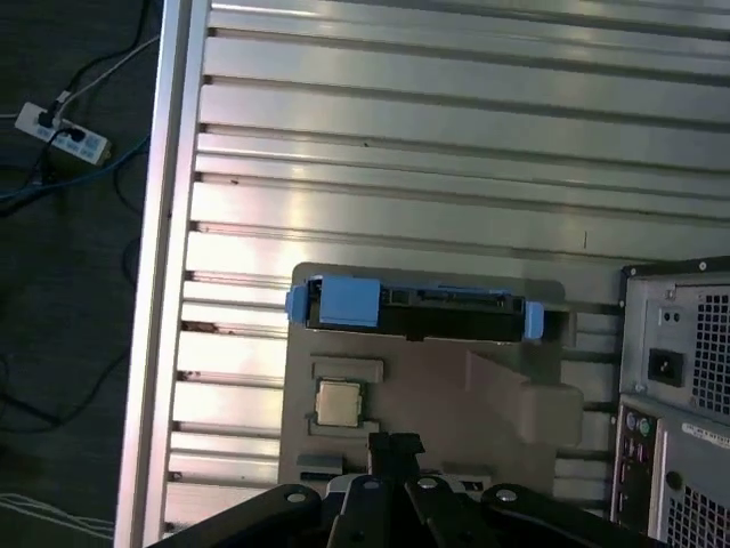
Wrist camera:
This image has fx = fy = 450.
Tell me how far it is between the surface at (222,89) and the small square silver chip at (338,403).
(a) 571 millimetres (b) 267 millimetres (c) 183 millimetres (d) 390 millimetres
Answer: b
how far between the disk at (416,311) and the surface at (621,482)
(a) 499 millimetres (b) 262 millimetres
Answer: b
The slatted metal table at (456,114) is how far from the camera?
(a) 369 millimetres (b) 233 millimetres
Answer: a
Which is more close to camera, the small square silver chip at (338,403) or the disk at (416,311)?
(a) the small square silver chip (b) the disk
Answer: b
